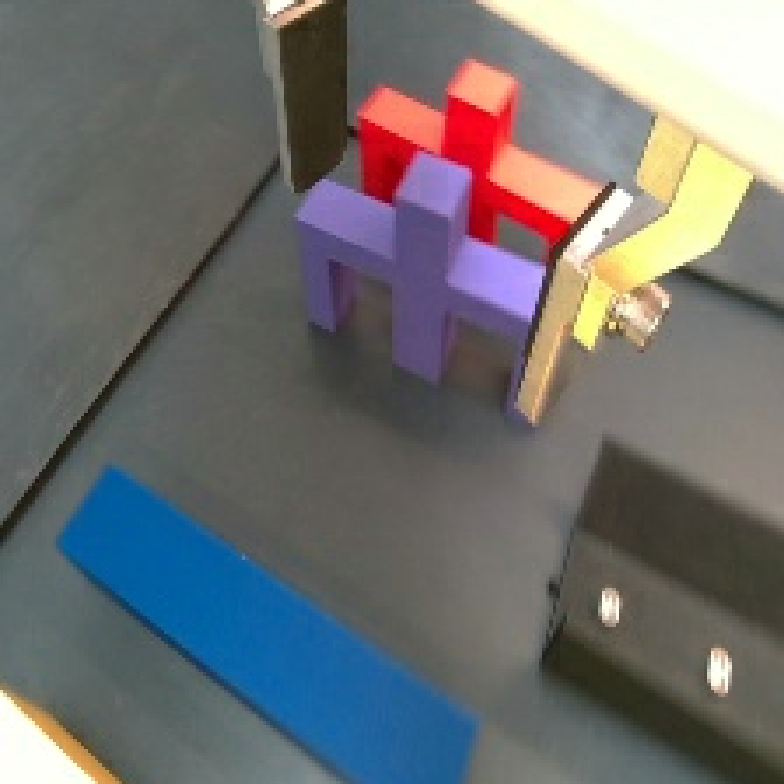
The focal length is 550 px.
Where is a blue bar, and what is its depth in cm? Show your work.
Location: (372, 719)
Edge pixels: (75, 514), (460, 782)
Size in pixels = √((460 - 75)² + (782 - 514)²) = 469 px
True size ≈ 19.7 cm
Distance = focal length · true size / size in pixels = 550 · 19.7 / 469 = 23.1 cm
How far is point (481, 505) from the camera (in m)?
0.301
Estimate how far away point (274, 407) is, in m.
0.332
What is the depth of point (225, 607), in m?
0.241
